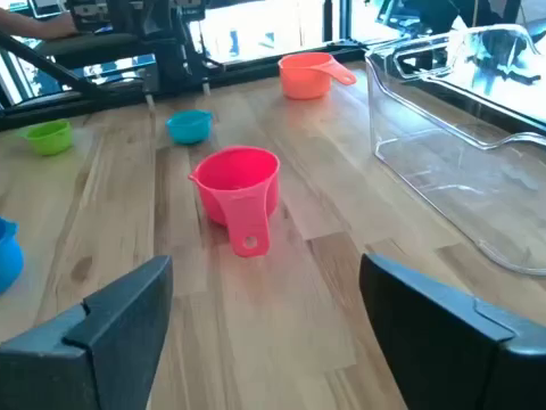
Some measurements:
The estimated width of the orange cup near (308, 68) is 105 mm.
Along the camera's viewing axis, the orange cup near (308, 68) is 566 mm out.
The range from the camera to the red cup near (234, 177) is 378 mm.
In the real scene, the red cup near (234, 177) and the orange cup near (308, 68) are separated by 285 mm, point to point.
